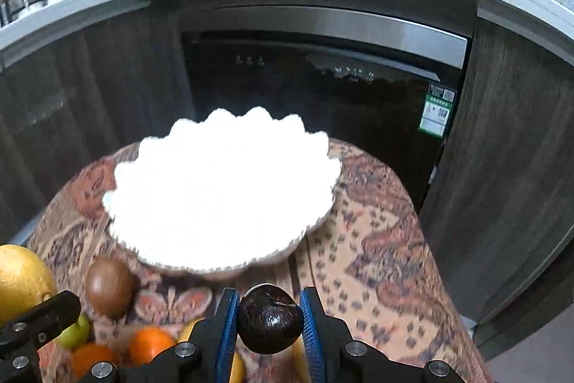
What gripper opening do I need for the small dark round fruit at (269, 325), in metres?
0.028 metres
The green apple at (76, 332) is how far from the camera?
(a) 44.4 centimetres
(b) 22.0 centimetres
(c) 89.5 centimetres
(b)
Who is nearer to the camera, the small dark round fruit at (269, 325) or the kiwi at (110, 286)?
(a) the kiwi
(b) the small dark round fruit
(b)
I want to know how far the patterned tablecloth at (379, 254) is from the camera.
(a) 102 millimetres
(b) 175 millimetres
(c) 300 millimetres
(c)
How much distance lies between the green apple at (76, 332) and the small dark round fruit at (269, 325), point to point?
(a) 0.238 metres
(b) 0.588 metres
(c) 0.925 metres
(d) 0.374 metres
(a)
